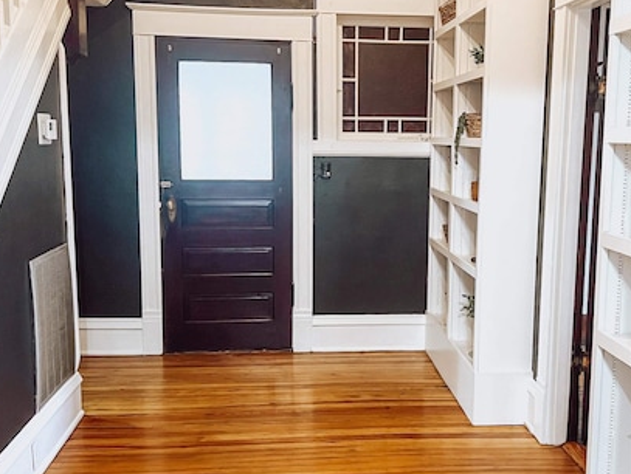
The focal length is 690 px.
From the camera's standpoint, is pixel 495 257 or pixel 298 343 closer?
pixel 495 257

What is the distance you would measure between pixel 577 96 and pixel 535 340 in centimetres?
119

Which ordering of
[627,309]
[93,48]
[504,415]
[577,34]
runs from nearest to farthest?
[627,309], [577,34], [504,415], [93,48]

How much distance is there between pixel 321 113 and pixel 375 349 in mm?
1619

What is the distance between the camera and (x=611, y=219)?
197 centimetres

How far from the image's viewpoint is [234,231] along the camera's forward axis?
4517 mm

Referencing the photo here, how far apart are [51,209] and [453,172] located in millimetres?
2098

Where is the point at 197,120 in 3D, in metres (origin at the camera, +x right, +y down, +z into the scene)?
(-0.75, -0.75, 4.42)

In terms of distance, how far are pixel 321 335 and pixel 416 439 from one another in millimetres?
1473

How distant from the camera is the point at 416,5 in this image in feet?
14.1

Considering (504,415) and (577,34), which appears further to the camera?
(504,415)

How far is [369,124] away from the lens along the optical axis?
4501 mm

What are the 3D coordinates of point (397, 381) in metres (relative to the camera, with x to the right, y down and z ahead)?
(0.49, 0.86, 4.07)

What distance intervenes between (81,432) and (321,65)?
2.54 metres

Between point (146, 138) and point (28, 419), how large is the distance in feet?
6.56

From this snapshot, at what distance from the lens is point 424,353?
4613 mm

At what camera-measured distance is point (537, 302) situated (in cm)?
328

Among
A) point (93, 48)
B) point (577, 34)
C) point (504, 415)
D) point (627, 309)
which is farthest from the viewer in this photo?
point (93, 48)

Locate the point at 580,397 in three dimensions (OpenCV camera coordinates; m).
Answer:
(1.24, 0.75, 3.16)

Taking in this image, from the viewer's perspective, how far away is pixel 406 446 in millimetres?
3196

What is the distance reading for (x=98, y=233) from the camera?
4463 mm

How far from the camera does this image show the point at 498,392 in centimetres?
339

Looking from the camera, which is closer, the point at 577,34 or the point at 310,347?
the point at 577,34
